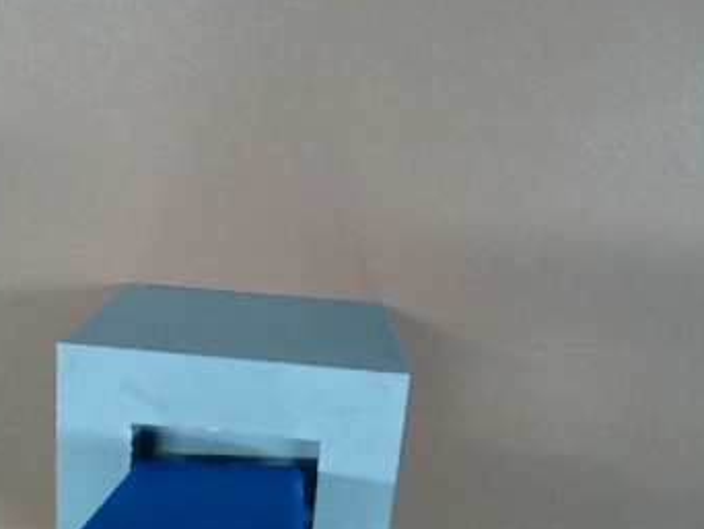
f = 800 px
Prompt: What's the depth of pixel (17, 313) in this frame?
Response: 0.267 metres.

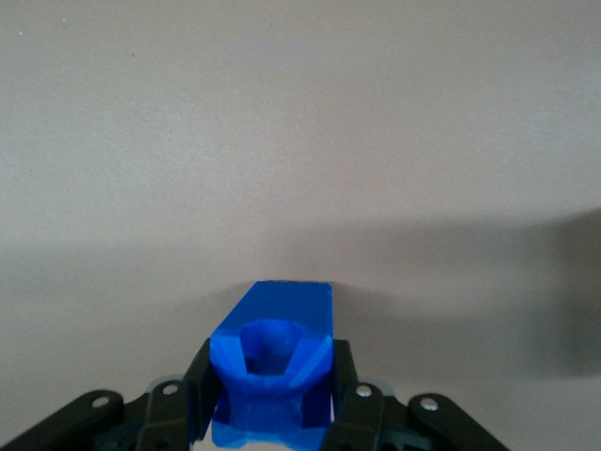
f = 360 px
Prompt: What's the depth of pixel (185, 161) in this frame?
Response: 0.215 metres.

